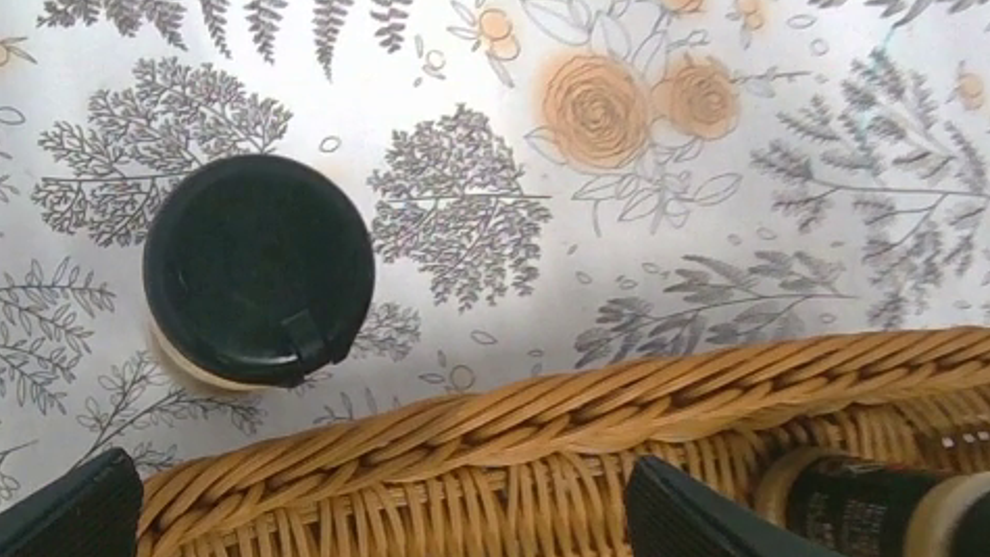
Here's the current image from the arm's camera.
Camera-to-black cap seen at column 255, row 255 range? Use a full sentence.
The estimated depth of the black cap seen at column 255, row 255 from the camera is 155 mm.
narrower than 80 mm, the black cap seen at column 255, row 255?
yes
